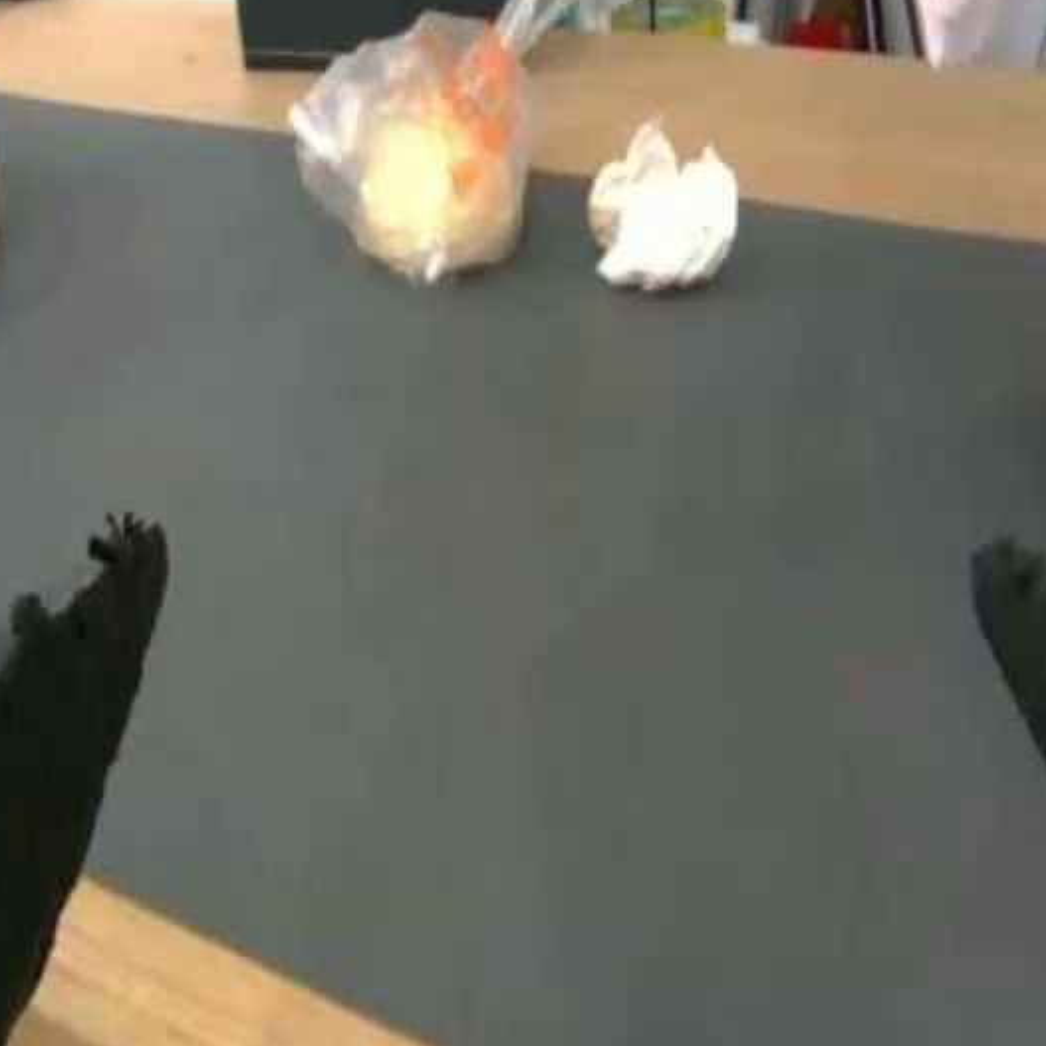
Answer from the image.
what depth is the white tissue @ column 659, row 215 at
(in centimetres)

42.7 cm.

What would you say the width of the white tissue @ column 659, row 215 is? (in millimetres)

66 mm.

